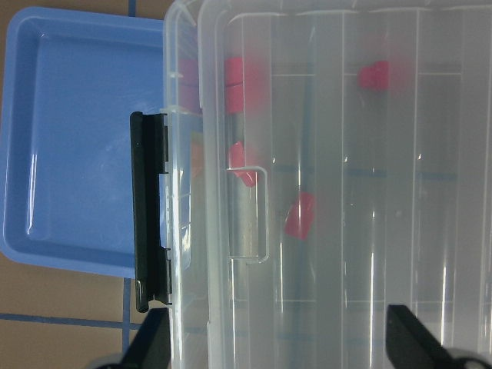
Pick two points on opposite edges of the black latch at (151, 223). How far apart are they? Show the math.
Physical size ~ 16.6 cm
Endpoints: (148, 115), (154, 299)
Size in pixels = sqrt((154 - 148)**2 + (299 - 115)**2) = 184 px
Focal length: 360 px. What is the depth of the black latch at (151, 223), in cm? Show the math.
Distance = focal length * physical size / size in pixels = 360 * 16.6 / 184 = 32.5 cm
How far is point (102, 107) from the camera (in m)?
0.478
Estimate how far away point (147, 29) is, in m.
0.442
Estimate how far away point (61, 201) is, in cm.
49.1
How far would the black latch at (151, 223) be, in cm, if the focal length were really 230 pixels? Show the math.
Distance = focal length * physical size / size in pixels = 230 * 16.6 / 184 = 20.8 cm
